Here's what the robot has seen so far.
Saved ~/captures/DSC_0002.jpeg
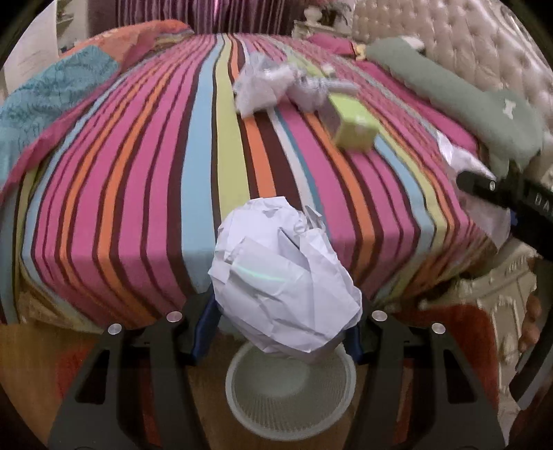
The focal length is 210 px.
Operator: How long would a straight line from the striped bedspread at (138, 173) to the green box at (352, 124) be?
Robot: 0.259 meters
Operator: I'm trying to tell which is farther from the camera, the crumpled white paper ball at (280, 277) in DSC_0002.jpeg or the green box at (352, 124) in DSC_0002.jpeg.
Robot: the green box
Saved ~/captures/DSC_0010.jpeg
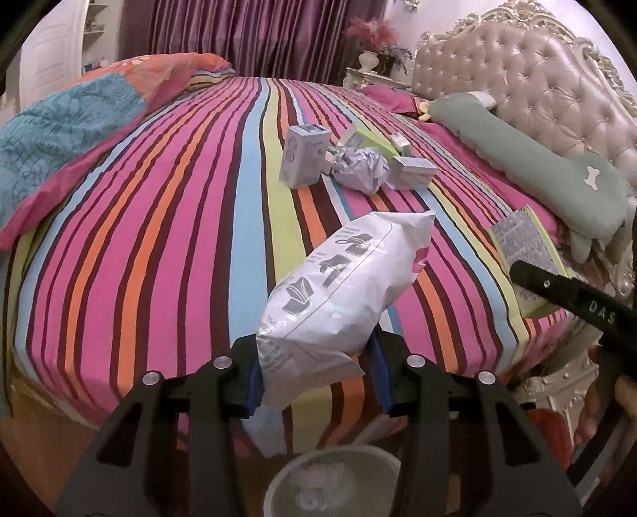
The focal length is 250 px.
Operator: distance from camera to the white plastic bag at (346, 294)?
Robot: 0.084 meters
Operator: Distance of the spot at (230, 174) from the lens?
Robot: 0.295 meters
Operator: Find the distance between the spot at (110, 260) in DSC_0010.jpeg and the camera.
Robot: 0.171 meters
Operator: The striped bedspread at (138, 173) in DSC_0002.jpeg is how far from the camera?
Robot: 0.197 meters
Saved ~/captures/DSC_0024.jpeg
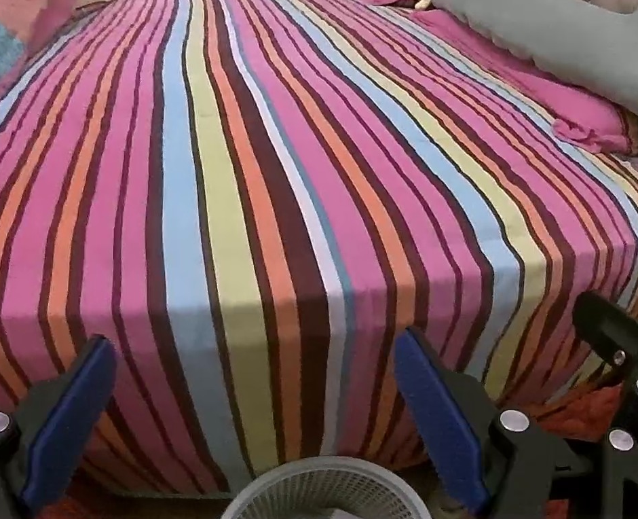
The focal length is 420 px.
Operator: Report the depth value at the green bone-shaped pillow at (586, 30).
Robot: 0.545 meters
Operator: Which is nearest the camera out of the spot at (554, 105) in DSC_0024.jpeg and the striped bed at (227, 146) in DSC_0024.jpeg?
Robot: the striped bed at (227, 146) in DSC_0024.jpeg
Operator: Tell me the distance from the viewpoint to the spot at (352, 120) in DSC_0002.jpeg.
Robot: 0.227 meters
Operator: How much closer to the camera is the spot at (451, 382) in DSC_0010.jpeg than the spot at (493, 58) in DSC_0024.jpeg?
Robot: 0.673 meters
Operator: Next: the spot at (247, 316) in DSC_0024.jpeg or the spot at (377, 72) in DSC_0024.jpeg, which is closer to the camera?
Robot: the spot at (247, 316) in DSC_0024.jpeg
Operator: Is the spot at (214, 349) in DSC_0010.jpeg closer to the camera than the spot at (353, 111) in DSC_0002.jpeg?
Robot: yes
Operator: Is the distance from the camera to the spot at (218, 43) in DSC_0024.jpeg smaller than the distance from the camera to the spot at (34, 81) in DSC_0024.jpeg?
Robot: no
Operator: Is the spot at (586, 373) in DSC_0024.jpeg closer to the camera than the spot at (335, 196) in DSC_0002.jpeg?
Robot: no
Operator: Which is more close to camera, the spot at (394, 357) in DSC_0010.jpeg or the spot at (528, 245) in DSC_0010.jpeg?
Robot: the spot at (394, 357) in DSC_0010.jpeg
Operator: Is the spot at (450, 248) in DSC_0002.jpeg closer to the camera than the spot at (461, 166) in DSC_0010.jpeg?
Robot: yes
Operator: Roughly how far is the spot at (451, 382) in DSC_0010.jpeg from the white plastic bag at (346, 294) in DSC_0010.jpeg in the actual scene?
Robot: 0.048 meters
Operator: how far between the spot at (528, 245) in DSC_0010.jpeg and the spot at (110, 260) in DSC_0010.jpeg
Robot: 0.356 meters
